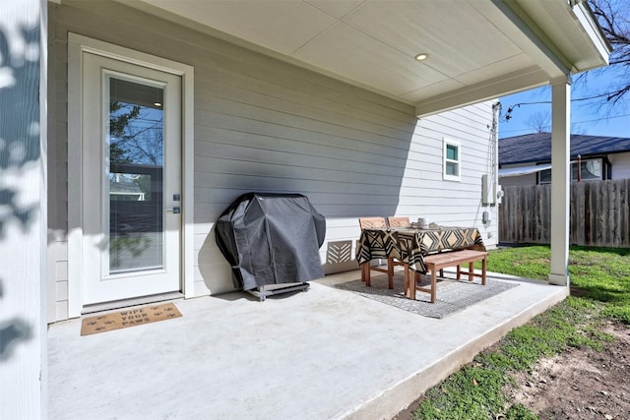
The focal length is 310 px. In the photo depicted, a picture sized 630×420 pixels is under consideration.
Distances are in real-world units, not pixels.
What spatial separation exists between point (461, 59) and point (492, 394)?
3.69 m

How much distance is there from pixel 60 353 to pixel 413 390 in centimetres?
225

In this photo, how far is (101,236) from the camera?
2732 mm

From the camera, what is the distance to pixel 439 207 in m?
6.13

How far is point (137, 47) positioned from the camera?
2.84m

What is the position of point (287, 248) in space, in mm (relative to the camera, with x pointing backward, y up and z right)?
(-3174, -397, -280)

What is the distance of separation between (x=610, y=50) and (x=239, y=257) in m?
4.96

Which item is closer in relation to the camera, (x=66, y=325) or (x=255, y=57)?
(x=66, y=325)

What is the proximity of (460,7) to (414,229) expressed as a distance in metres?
2.28

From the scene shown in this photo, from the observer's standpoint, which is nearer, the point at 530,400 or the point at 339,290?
the point at 530,400

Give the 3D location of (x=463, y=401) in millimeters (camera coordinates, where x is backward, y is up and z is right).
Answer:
(-1733, -1083, 836)

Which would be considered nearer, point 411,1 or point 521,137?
point 411,1

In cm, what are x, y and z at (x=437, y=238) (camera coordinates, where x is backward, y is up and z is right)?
(-344, -32, 137)

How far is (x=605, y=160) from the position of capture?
10711 millimetres

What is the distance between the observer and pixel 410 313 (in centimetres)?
283

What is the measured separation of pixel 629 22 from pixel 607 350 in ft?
35.7

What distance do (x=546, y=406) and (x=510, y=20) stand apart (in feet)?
10.1

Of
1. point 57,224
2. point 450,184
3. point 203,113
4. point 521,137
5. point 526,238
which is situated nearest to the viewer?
point 57,224

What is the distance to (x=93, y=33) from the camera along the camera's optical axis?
2637mm

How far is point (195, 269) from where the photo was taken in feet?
10.5

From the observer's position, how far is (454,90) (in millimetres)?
4879

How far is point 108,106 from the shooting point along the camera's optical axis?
279cm

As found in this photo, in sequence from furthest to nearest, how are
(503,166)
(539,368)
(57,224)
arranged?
(503,166)
(57,224)
(539,368)
